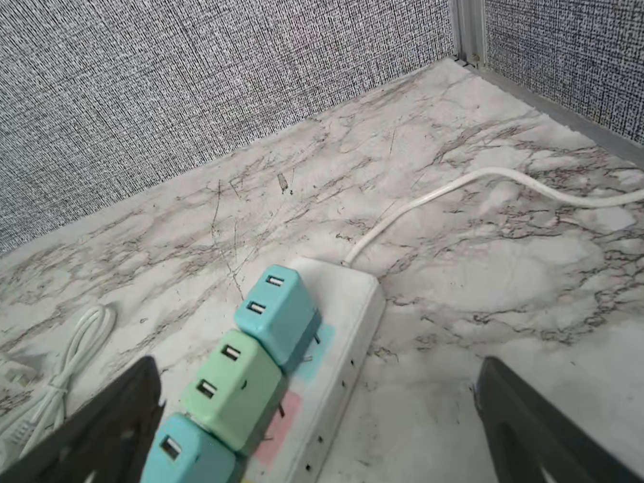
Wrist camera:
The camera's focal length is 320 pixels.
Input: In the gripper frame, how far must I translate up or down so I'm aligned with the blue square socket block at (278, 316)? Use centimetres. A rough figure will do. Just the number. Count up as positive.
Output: -5
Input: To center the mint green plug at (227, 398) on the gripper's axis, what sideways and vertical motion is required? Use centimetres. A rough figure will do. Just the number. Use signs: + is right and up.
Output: -5, -6
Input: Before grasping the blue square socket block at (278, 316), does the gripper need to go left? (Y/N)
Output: Y
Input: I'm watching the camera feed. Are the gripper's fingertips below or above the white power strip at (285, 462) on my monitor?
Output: above
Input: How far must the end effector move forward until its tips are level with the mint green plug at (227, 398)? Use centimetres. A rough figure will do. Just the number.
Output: 3
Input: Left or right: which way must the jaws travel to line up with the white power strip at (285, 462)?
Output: left
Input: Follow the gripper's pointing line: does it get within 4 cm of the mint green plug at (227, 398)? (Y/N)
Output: N
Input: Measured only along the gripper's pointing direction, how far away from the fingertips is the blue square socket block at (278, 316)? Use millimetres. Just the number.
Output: 70
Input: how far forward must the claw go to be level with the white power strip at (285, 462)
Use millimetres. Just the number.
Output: 28
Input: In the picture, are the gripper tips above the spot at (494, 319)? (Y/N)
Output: N
